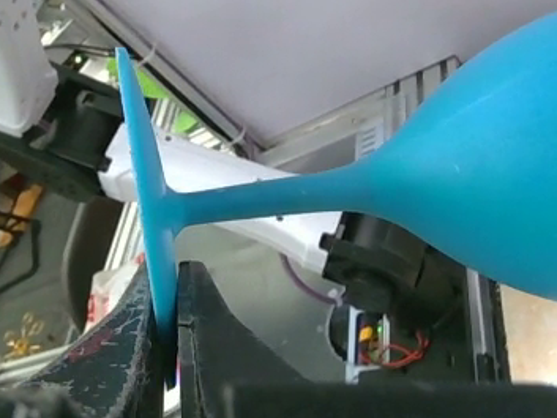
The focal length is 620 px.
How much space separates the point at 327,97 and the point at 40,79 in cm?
42.4

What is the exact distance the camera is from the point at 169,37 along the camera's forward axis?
0.744 metres

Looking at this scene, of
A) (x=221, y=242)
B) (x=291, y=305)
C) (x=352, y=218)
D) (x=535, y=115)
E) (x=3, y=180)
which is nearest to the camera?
(x=535, y=115)

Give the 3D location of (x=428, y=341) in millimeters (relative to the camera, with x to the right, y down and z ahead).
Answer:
(125, 112, 551)

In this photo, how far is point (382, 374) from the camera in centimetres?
56.3

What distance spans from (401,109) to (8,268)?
8.348ft

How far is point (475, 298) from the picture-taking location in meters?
0.547

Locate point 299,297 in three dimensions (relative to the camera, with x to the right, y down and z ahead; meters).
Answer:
(0.020, 0.095, 0.682)

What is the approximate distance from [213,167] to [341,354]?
0.237m

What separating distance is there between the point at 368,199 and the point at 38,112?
1.348ft

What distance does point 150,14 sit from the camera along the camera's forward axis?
2.361 feet

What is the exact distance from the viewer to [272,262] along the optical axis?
74.4 centimetres

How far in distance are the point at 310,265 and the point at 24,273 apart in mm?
2472

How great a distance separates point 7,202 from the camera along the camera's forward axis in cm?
306.6

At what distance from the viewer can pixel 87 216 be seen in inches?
42.03

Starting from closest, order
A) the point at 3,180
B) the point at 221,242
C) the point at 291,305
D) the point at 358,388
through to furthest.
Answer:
the point at 358,388 → the point at 291,305 → the point at 221,242 → the point at 3,180

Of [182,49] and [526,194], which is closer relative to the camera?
[526,194]

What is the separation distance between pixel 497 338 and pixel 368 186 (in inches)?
16.75

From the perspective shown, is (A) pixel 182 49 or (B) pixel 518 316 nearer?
(B) pixel 518 316

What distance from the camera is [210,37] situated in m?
0.739

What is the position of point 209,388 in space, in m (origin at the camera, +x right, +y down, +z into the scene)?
(-0.008, 0.021, 0.072)

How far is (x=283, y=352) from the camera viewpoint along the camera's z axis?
25.72 inches

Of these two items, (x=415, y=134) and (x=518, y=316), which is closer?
(x=415, y=134)
